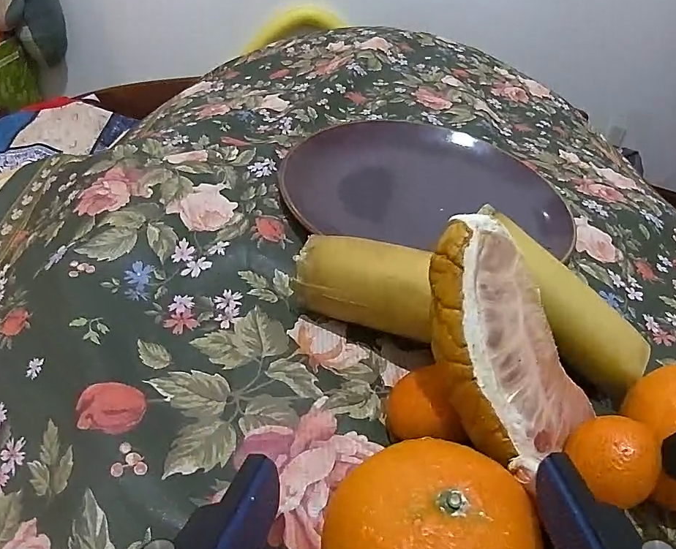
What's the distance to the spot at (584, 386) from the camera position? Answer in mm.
~182 mm
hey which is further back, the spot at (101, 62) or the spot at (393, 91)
The spot at (101, 62)
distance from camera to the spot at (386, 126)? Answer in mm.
~350 mm
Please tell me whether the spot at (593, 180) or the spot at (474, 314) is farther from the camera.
The spot at (593, 180)
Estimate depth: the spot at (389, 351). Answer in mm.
~192 mm
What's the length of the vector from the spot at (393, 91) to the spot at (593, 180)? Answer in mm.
~248 mm
